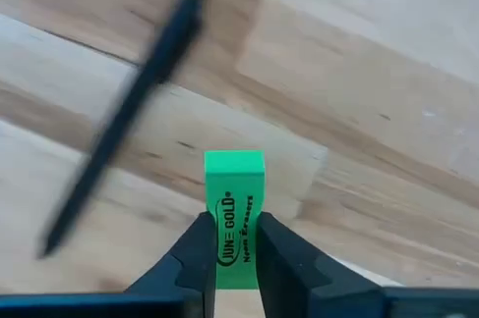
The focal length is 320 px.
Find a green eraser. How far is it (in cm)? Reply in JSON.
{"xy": [233, 220], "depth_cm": 10.1}
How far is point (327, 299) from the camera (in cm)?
5.6
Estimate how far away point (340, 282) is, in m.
0.062
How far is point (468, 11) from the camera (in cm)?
11.5
